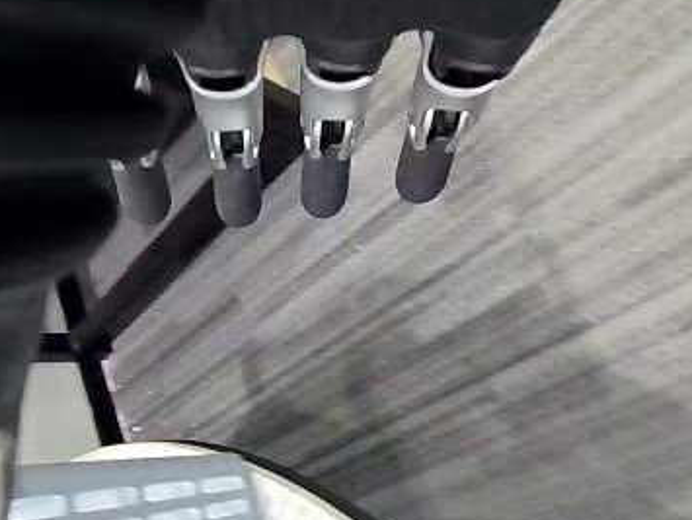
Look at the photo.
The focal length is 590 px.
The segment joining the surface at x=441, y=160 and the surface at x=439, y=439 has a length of 54.1 cm.
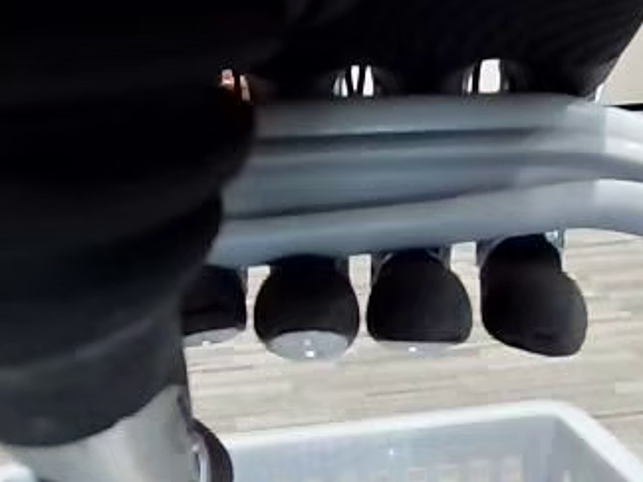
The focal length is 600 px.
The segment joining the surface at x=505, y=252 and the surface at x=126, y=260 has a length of 7.6 cm.
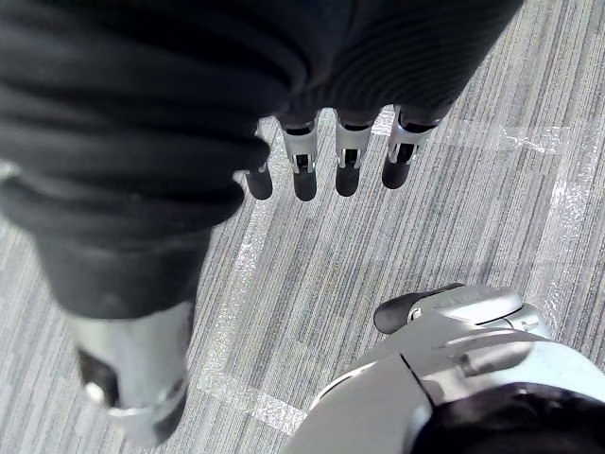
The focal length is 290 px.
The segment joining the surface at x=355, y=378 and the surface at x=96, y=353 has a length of 14.7 cm.
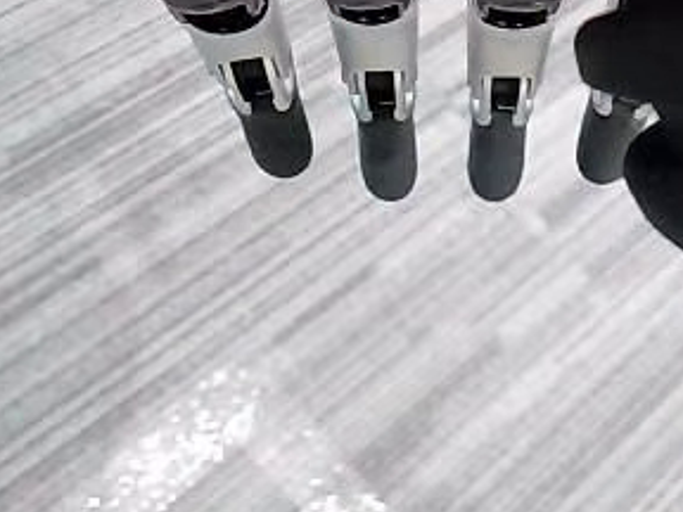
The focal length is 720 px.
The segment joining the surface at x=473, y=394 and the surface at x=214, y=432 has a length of 21.2 cm.
